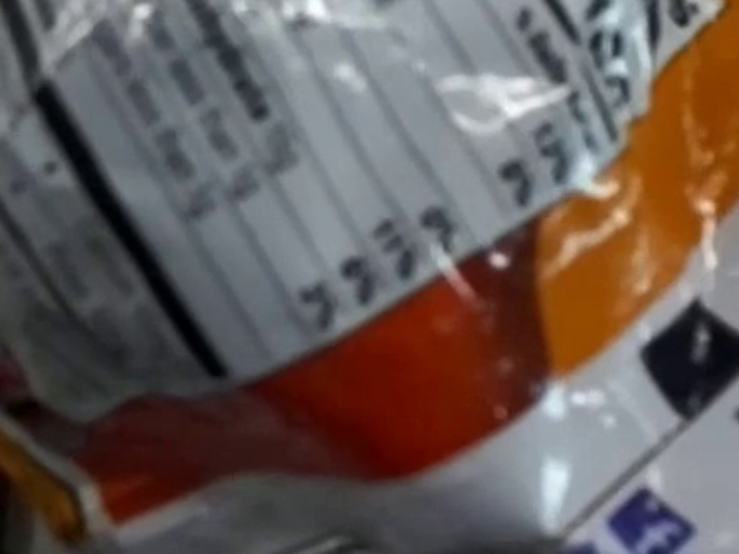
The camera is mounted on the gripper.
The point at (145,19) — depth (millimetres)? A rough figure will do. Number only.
95
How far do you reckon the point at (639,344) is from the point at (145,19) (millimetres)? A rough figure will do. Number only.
50
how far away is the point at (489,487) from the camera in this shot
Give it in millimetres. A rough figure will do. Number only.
107
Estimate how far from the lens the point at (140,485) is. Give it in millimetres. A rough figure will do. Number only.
113
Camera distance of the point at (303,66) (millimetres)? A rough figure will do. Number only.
97
